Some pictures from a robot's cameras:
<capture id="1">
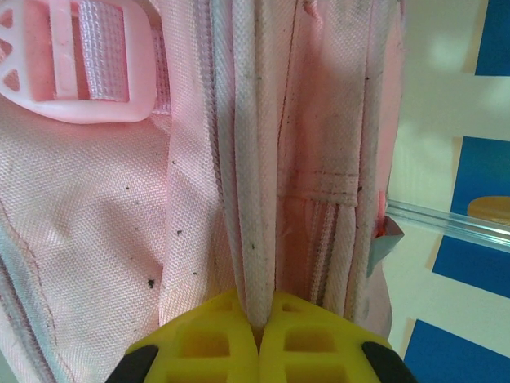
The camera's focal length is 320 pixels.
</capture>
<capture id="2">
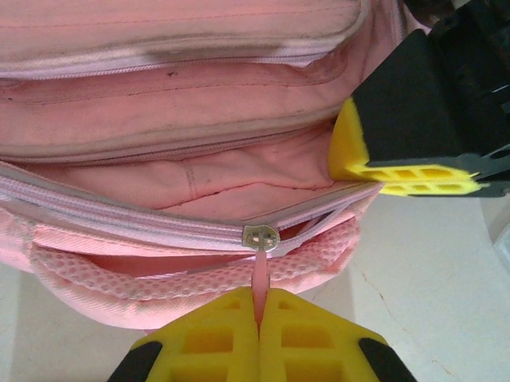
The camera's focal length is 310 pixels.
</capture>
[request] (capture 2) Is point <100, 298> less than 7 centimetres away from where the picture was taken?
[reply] Nope
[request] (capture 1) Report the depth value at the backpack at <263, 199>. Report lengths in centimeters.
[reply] 7.3 centimetres
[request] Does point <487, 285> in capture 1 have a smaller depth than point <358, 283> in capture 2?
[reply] Nope
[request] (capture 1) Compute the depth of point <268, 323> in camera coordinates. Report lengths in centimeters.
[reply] 7.2 centimetres
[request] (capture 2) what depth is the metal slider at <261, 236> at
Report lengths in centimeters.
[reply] 10.5 centimetres
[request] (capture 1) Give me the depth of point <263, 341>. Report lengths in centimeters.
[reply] 6.5 centimetres
